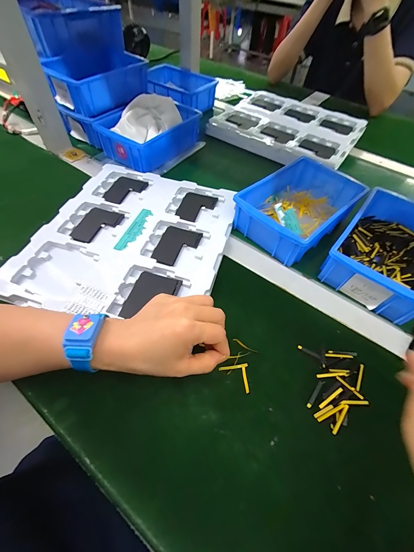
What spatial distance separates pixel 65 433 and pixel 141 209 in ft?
1.084

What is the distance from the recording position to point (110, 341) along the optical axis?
0.749ft

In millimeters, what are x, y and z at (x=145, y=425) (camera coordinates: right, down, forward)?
(-64, 153, 246)

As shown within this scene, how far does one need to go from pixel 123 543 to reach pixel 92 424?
14.5 centimetres

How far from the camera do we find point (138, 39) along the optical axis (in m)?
0.660

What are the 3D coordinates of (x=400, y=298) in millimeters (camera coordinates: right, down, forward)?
(239, 29, 311)

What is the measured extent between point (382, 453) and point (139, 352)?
0.258 metres

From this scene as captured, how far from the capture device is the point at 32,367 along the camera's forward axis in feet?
0.792

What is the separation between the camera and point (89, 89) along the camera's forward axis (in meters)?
0.487

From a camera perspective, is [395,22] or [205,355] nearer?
[205,355]

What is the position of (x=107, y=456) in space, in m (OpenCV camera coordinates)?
(-0.096, 0.173, 0.228)

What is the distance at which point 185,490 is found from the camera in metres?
0.217

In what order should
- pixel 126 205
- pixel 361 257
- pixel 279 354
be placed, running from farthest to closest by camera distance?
pixel 126 205
pixel 361 257
pixel 279 354

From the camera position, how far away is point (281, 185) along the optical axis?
1.549 ft

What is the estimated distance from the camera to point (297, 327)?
324 mm

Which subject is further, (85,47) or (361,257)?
(85,47)

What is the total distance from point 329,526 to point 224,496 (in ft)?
0.298

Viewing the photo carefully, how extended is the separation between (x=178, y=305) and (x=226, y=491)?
173 mm

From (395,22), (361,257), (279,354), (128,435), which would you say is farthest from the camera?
(395,22)

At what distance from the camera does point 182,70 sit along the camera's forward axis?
2.277ft

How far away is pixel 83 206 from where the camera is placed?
0.419 metres

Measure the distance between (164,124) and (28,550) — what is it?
62.5 centimetres

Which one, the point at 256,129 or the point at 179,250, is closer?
the point at 179,250
